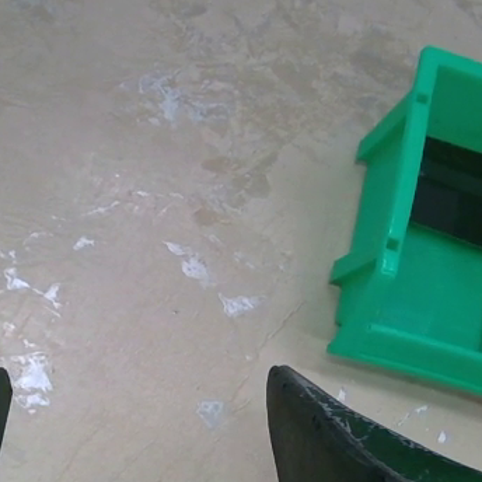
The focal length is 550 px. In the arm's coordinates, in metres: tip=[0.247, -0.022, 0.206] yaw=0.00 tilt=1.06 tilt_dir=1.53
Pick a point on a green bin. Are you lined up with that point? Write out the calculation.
Green bin: at (447, 310)
Spot straight below the gripper: (124, 398)
Gap right in the image ~ 0.215 m
Gap up in the image ~ 0.059 m
Image right, in the arm's axes = (cos(yaw), sin(yaw)) = (cos(0.00), sin(0.00)) = (1.000, 0.000)
Image up, in the arm's axes = (-sin(yaw), cos(yaw)) = (0.000, 1.000)
Move = gap right * image right + gap up * image up = 0.215 * (1.000, 0.000) + 0.059 * (0.000, 1.000) = (0.215, 0.059) m
Target = tip + move = (0.247, -0.022) + (0.215, 0.059) = (0.462, 0.037) m
Distance to move = sqrt(0.215**2 + 0.059**2) = 0.223 m
Lined up (within 0.02 m)? 0.223 >= 0.02, so no
